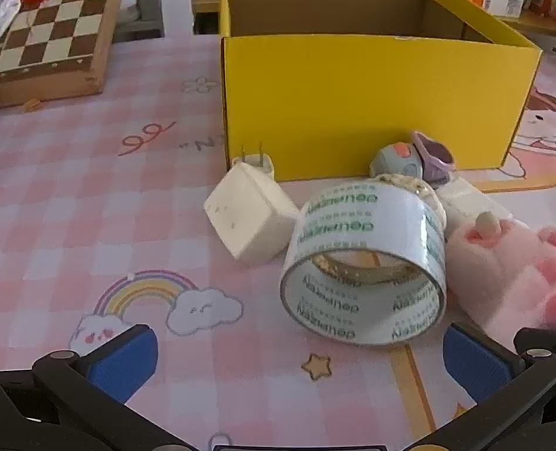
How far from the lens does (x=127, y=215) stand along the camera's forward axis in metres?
0.310

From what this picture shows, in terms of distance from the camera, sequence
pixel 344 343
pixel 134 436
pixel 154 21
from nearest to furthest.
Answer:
pixel 134 436 < pixel 344 343 < pixel 154 21

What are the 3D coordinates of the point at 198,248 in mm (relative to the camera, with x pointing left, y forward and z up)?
(53, 289, -15)

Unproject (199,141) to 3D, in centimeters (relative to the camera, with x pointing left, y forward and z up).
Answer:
(6.9, 37.6, 7.3)

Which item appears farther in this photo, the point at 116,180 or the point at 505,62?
the point at 116,180

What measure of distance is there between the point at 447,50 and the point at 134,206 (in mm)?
250

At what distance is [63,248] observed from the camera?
11.27 inches

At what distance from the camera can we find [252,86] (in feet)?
0.903

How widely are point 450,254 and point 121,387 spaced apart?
0.612ft

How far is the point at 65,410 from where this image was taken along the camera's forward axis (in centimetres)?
7.5

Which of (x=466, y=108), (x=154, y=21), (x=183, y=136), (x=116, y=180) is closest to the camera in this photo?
(x=466, y=108)

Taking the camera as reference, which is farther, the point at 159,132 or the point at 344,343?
the point at 159,132

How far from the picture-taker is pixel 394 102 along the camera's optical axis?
0.970 ft

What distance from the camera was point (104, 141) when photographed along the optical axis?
0.378 meters

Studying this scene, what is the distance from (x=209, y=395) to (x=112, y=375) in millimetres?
121

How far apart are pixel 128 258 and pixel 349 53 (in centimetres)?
19.7

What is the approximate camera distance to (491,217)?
0.224m

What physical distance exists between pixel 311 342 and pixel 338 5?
1.210 feet

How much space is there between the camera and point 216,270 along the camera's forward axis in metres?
0.276

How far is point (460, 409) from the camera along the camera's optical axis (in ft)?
0.683

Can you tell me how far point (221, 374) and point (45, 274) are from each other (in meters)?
0.143

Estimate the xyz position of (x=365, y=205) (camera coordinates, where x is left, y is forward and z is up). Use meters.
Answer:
(-0.040, 0.199, 0.009)

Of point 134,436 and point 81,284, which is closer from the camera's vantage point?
point 134,436
